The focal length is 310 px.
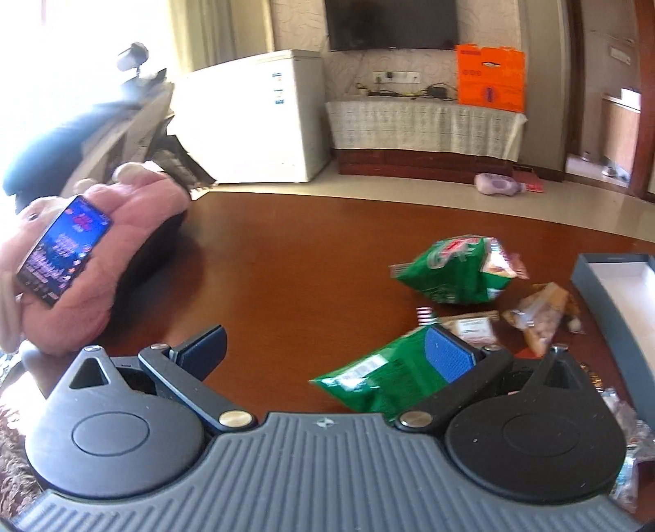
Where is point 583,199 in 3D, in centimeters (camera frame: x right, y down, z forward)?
(179.1, -40.7, 156.5)

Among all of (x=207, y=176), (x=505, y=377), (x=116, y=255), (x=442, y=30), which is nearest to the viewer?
(x=505, y=377)

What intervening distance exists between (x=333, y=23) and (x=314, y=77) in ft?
1.59

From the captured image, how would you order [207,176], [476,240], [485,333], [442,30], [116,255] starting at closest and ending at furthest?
1. [485,333]
2. [476,240]
3. [116,255]
4. [207,176]
5. [442,30]

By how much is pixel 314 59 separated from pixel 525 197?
5.418 ft

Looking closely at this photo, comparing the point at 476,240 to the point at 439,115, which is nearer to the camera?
the point at 476,240

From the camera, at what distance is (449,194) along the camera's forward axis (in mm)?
1669

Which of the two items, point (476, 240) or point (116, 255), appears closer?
point (476, 240)

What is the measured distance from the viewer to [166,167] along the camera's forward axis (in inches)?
48.60

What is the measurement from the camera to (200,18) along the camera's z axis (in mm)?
1708

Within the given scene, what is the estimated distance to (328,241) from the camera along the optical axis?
0.46 m

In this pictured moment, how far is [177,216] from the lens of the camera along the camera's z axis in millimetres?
456

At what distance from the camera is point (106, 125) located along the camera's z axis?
72.7 cm

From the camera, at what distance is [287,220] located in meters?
0.53

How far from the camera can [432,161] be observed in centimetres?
180.6

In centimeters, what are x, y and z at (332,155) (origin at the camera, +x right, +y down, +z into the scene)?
(3.3, -79.3, 229.8)

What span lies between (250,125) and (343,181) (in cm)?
70.9

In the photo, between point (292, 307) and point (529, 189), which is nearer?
point (292, 307)

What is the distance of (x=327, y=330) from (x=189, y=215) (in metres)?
0.44

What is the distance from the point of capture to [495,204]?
152.6 cm

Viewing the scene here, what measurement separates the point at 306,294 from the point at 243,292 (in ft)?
0.27

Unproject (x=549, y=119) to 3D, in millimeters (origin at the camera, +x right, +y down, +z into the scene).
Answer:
(1602, -998, 1615)

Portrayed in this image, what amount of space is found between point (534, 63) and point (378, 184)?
148.9 cm
